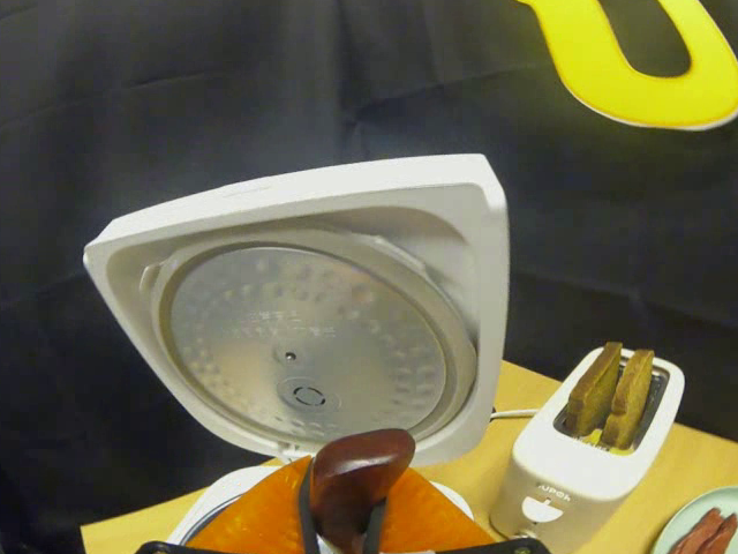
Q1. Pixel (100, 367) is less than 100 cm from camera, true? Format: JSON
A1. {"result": true}

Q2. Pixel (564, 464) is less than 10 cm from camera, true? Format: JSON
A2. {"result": false}

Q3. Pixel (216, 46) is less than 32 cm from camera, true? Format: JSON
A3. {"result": false}

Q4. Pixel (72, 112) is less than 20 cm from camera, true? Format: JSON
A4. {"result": false}

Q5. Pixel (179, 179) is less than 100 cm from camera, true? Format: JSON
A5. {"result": true}

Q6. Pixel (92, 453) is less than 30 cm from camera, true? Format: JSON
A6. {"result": false}

